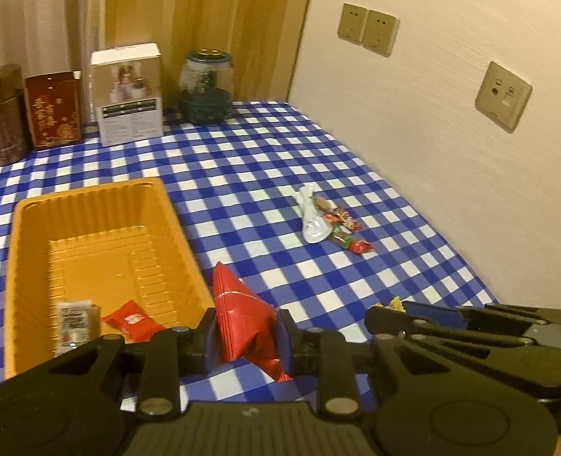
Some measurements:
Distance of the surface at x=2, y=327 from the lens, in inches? 9.8 in
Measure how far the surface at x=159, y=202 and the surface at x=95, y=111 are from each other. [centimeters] 29.7 cm
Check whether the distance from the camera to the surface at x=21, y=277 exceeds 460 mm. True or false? false
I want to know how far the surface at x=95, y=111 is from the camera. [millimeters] 503 mm
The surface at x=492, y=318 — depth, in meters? 0.157 m
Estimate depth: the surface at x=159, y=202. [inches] 15.3 in
